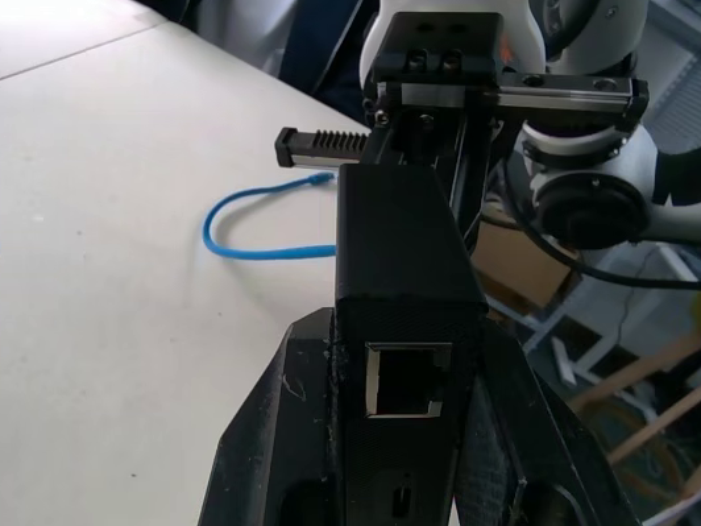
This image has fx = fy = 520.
Compute the norm of the vector from the spot at [633, 108] to the spot at [77, 421]. (Unit: cm)
Answer: Around 21.1 centimeters.
Compute the norm of the vector from the spot at [422, 276] to the spot at [532, 182]. (Unit: cm)
Answer: Around 23.8 centimeters.
Compute the norm of the vector from the spot at [411, 257] to the spot at [141, 197]. (Unit: cm)
Answer: Around 27.5 centimeters.
Can you tell how far the spot at [409, 157] is from the camera? (Unit: cm)
Answer: Around 15.8 centimeters.
For the spot at [532, 182] and the spot at [633, 108], which is farther from the camera?
Answer: The spot at [532, 182].
Give the depth of the spot at [141, 197] relative to the camera. (Unit: cm)
Answer: Around 31.5 centimeters.
Given the spot at [422, 276] and the spot at [77, 421], return the one farther from the camera.
Answer: The spot at [77, 421].
